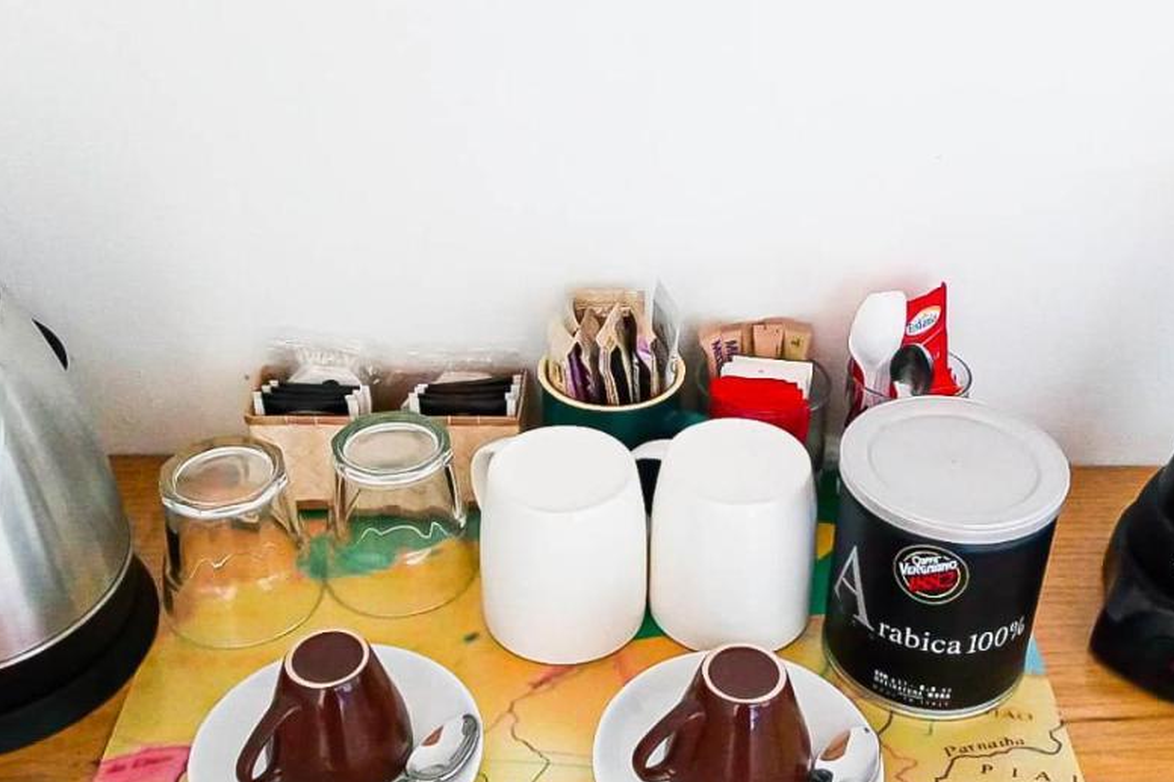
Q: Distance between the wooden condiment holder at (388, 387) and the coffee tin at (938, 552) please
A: 31.3 cm
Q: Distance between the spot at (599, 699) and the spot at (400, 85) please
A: 29.8 cm
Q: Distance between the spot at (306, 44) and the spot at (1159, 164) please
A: 41.0 cm
